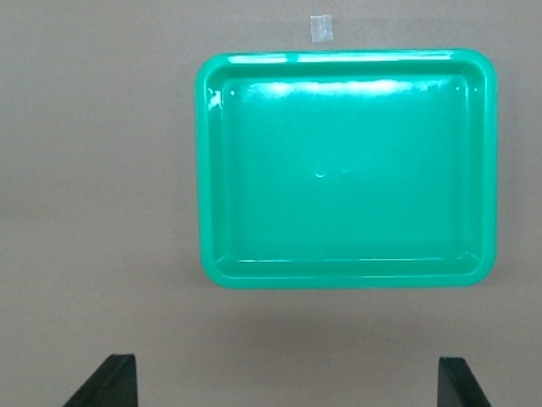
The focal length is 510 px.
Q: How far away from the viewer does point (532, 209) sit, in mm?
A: 575 millimetres
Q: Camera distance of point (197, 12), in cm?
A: 58.7 centimetres
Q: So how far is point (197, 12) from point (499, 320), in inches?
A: 20.0 inches
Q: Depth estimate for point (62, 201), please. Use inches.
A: 25.3 inches
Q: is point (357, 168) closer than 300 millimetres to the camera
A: No
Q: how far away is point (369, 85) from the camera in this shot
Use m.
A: 0.573 metres
